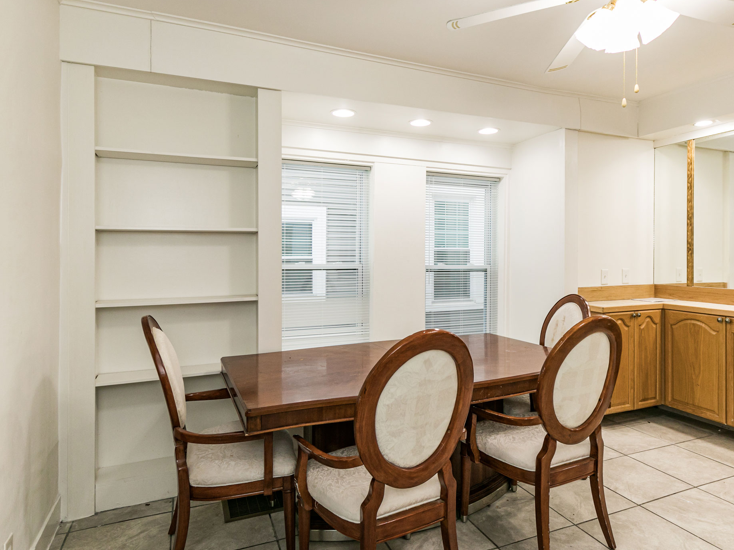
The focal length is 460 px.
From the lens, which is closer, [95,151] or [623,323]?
[95,151]

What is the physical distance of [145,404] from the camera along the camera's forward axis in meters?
2.64

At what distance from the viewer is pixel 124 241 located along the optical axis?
2606 mm

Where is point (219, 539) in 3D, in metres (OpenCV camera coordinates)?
(-0.68, 1.23, 2.12)

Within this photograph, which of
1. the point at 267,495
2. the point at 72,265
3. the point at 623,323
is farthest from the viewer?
the point at 623,323

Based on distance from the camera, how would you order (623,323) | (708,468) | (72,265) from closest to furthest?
(72,265)
(708,468)
(623,323)

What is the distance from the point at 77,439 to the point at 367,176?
100 inches

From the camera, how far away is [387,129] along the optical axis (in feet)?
11.7

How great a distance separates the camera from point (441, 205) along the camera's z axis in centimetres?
393

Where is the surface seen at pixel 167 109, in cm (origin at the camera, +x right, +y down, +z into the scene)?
(-114, -94, 269)

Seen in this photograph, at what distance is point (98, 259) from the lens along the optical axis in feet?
8.36

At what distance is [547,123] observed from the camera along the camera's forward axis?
136 inches

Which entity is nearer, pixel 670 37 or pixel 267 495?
pixel 267 495

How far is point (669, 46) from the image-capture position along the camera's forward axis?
9.13 ft

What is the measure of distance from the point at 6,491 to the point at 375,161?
114 inches

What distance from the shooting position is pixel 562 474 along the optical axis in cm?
186

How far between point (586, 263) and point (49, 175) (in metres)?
3.59

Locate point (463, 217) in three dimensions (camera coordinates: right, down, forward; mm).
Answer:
(850, -503, 4028)

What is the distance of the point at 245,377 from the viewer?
2.06 m

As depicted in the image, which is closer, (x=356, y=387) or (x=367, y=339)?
(x=356, y=387)

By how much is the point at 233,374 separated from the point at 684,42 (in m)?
3.15

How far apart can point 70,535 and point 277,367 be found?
124 centimetres

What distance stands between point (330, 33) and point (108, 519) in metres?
2.86
